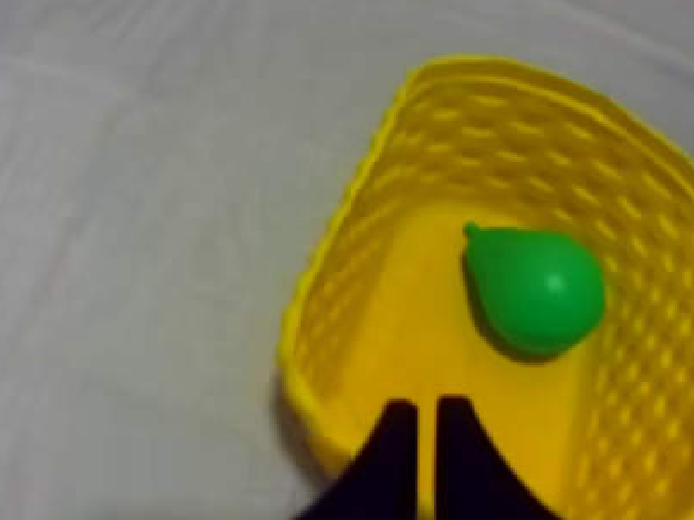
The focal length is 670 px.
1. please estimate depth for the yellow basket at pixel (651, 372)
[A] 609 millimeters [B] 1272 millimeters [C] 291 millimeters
C
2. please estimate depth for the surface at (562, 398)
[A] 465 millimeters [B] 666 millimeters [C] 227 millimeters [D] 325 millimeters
D
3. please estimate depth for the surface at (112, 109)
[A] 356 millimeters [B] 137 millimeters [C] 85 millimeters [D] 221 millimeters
A
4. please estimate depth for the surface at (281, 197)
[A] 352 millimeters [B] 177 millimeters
A
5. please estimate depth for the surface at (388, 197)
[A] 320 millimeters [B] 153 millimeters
A
